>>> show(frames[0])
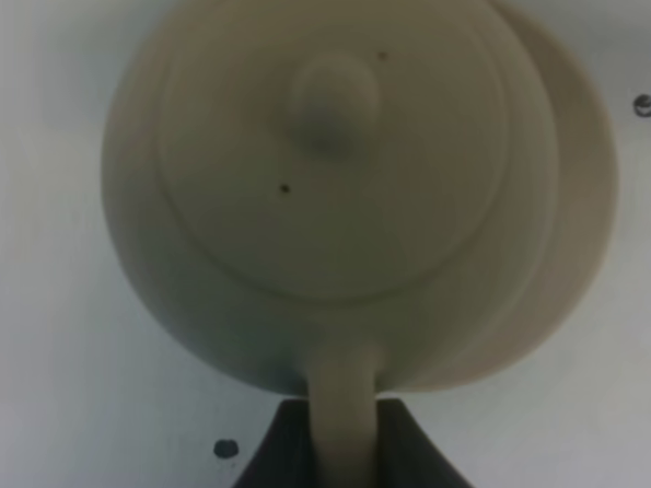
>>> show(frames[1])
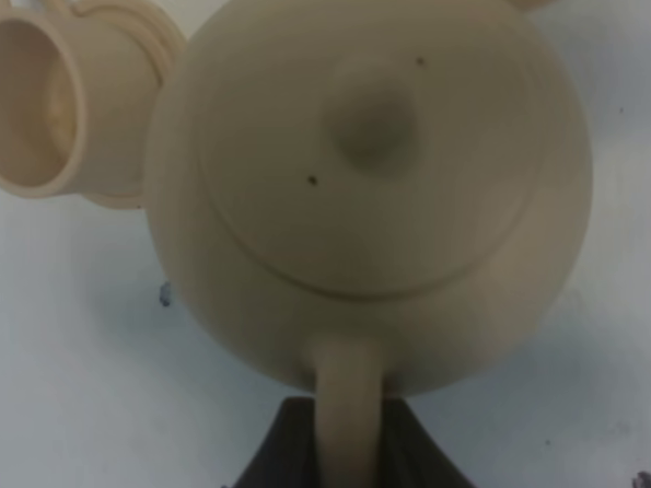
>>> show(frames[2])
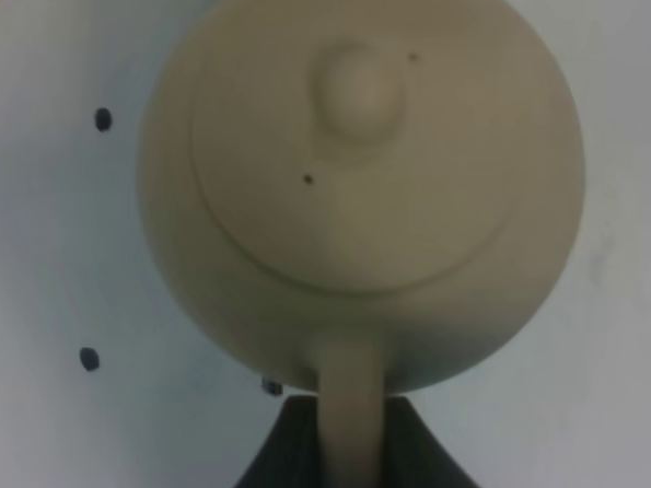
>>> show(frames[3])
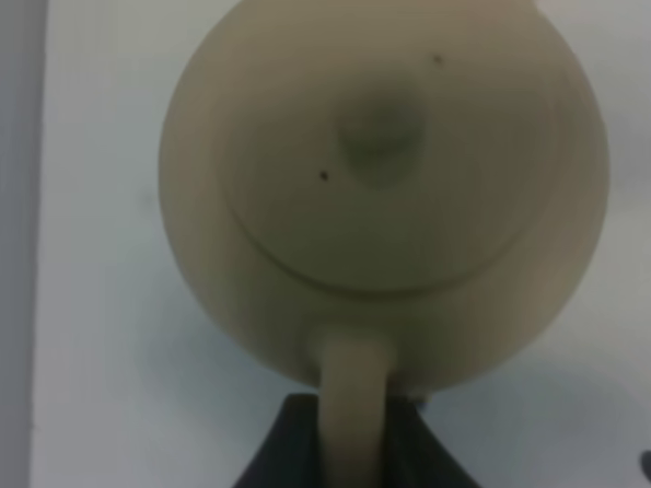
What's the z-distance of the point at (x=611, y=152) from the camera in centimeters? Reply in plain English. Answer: 20.2 cm, roughly.
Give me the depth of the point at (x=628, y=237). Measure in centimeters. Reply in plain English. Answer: Looks like 19.8 cm.
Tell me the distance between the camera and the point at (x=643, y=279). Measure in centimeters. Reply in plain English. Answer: It's 19.6 cm away.
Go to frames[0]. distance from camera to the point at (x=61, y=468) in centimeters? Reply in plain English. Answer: It's about 21.7 cm away.
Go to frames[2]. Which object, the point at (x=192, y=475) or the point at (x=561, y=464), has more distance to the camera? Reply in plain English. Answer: The point at (x=192, y=475) is farther.
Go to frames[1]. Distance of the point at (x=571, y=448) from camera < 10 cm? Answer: no
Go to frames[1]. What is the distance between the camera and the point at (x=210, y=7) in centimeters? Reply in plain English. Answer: It's about 22.8 cm away.
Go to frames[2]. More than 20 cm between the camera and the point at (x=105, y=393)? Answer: yes
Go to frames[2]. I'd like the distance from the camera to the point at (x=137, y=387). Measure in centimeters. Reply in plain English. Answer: It's 26.3 cm away.
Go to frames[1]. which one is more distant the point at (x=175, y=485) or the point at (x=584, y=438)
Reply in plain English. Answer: The point at (x=175, y=485), it's more distant.
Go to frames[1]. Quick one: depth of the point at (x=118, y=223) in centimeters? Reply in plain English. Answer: Close to 27.1 cm.
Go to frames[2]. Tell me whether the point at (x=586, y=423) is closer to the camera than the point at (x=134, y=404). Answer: yes
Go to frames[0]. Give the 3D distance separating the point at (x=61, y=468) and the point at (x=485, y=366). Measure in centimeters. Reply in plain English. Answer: I get 13.8 cm.
